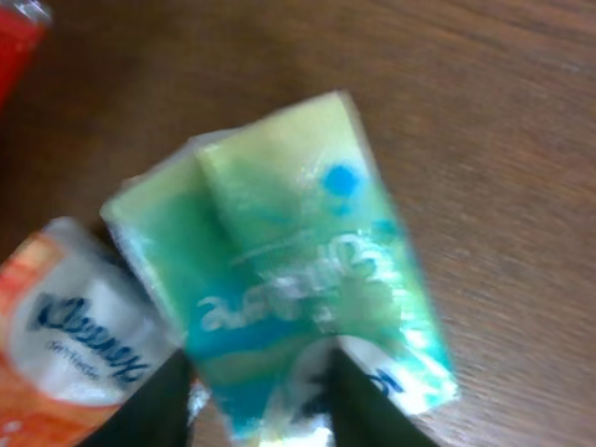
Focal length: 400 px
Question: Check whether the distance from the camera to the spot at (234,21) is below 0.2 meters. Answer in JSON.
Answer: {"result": true}

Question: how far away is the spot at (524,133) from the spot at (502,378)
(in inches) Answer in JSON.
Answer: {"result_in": 2.7}

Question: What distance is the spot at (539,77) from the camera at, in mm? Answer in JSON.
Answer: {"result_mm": 113}

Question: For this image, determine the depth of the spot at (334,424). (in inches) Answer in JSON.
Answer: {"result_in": 3.2}

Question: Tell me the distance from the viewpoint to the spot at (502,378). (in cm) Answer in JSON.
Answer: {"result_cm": 12.0}

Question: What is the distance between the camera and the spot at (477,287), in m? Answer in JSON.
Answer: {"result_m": 0.117}

